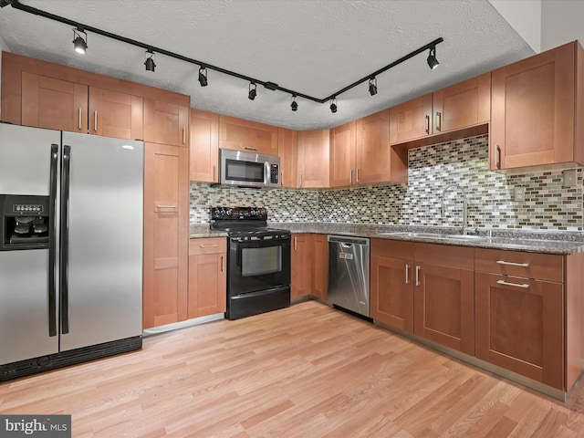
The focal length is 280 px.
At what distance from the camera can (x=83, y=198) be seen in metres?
2.09

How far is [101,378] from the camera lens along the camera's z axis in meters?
1.93

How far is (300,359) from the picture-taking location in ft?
7.13

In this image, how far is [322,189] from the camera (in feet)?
14.3

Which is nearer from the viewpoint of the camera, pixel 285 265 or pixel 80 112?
pixel 80 112

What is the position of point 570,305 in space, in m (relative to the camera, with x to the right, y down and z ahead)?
(1.64, 0.51, 1.67)

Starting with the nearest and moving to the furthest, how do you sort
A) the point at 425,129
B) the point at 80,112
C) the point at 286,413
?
the point at 286,413, the point at 80,112, the point at 425,129

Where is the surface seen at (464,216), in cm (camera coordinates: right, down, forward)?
(160, -2, 263)

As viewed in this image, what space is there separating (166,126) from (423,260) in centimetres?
256

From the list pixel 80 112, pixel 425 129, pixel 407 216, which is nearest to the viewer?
pixel 80 112

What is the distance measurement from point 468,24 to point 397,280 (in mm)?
1954

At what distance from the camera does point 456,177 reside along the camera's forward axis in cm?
276

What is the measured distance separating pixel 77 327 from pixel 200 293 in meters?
1.00

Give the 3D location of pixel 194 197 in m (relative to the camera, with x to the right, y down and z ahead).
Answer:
(-1.17, -0.26, 3.44)

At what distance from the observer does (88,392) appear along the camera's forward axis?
1765 millimetres

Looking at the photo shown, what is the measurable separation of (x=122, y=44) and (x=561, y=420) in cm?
355

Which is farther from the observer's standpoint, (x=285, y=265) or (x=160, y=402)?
(x=285, y=265)

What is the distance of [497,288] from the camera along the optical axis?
1.91m

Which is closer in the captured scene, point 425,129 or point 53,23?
point 53,23

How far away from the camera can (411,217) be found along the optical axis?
3.19 meters

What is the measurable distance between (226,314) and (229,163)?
167 centimetres

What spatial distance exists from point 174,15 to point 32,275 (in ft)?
6.35

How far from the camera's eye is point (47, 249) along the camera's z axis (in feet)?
6.45
